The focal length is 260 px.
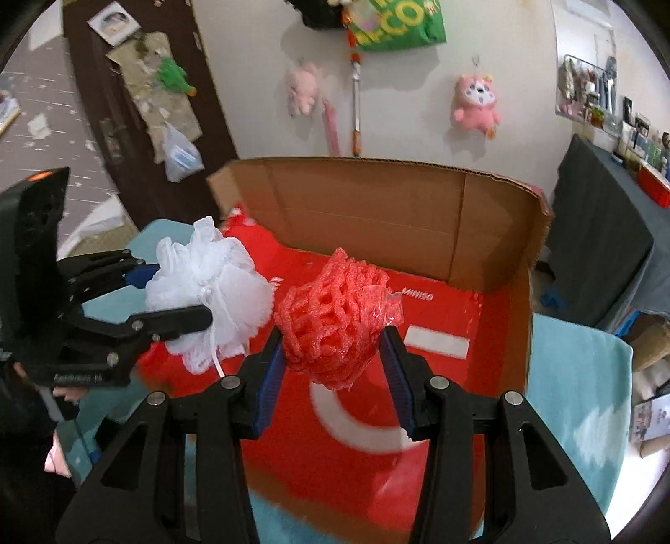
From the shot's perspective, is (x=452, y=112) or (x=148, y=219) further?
(x=148, y=219)

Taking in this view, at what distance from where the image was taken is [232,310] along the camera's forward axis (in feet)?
0.452

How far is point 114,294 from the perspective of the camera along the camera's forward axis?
384 mm

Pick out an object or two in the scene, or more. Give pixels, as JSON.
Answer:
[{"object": "red foam net", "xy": [331, 322]}, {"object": "light blue cloth", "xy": [578, 377]}]

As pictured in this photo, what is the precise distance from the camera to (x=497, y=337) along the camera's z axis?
20.0 centimetres

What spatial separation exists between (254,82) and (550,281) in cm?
188.7

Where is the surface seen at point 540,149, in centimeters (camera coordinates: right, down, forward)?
(82.8, -46.8, 69.9)

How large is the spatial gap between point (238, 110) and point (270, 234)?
53.78 inches

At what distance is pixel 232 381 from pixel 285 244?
30.4 centimetres

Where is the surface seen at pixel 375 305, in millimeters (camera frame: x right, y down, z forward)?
(20, 18, 118)

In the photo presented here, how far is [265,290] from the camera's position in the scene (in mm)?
160

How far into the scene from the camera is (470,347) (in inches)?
8.53

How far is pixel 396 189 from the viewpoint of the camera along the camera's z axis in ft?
0.736

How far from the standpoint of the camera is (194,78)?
3.410 feet

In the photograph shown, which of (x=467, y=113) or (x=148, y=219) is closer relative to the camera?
(x=467, y=113)

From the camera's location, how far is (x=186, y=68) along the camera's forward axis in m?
0.962

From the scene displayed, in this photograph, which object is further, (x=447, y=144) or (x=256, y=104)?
(x=256, y=104)

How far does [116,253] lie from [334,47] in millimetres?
1144
